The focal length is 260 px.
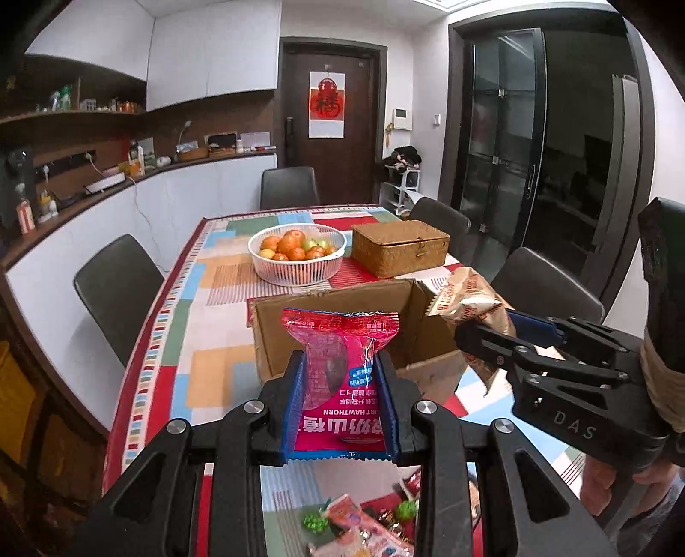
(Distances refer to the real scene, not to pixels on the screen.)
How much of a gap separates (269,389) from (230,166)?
6.579 feet

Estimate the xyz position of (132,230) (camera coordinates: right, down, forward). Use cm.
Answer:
(-115.5, -34.2, 111.0)

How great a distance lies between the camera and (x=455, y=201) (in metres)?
1.896

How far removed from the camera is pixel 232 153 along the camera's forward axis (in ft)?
5.632

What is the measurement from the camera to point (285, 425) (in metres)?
0.070

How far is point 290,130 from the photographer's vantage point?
2.044m

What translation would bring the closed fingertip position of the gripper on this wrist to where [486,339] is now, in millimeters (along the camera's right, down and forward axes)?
(84, -7, 2)

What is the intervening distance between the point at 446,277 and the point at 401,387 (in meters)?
0.663

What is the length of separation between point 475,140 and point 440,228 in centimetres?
122.3

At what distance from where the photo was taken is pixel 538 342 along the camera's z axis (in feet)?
0.450

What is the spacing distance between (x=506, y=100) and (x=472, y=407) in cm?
181.9

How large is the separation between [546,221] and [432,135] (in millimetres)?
1160

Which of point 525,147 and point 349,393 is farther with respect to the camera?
point 525,147

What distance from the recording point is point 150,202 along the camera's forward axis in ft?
4.356

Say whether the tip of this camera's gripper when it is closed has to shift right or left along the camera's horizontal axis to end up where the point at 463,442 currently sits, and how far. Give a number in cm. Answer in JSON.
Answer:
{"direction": "right", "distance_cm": 3.4}

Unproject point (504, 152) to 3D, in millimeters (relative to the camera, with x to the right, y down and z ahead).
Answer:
(1070, -903, 1288)

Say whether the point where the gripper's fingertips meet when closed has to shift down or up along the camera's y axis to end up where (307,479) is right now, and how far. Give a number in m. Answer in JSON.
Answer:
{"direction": "down", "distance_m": 0.197}

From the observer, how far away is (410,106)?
1.988 meters

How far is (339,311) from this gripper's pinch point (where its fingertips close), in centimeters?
22.7

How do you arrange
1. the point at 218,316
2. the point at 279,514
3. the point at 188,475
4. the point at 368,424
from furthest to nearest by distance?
the point at 218,316 > the point at 279,514 > the point at 368,424 > the point at 188,475

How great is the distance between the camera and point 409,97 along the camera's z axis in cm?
193.0

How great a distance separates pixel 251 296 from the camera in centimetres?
58.6

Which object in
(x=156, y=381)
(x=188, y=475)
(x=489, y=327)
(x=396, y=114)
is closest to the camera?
(x=188, y=475)

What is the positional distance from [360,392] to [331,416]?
15mm

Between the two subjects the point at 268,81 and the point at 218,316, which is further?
the point at 268,81

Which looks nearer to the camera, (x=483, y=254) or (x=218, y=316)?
(x=218, y=316)

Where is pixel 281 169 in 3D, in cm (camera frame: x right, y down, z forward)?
(-39.5, -83.7, 164.2)
